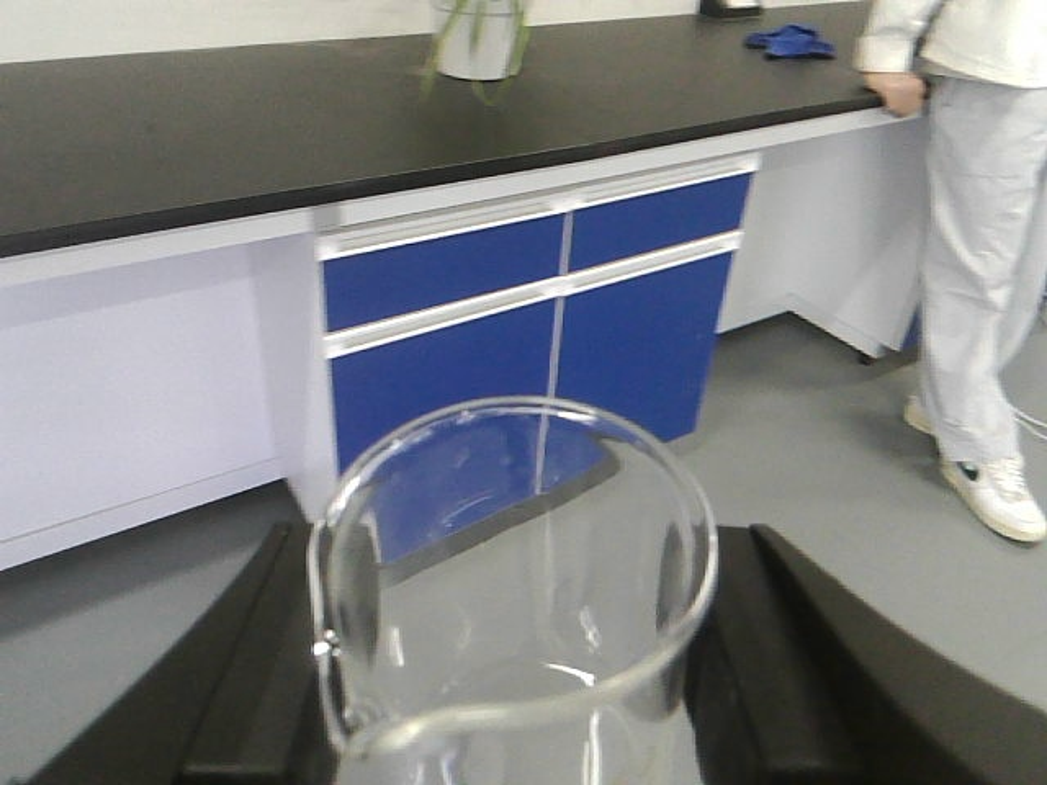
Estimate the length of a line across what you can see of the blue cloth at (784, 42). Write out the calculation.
True span ≈ 16.9 cm
Opposite edges: (745, 42), (831, 42)
Apparent span = 831 - 745 = 86 px
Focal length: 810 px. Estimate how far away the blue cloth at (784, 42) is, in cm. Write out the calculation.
Distance = focal length · true span / apparent span = 810 · 16.9 / 86 = 159.2 cm
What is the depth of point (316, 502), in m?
1.349
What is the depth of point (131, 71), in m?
1.316
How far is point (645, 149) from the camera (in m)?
1.173
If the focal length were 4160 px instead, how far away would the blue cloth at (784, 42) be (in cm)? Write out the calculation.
Distance = focal length · true span / apparent span = 4160 · 16.9 / 86 = 817.5 cm
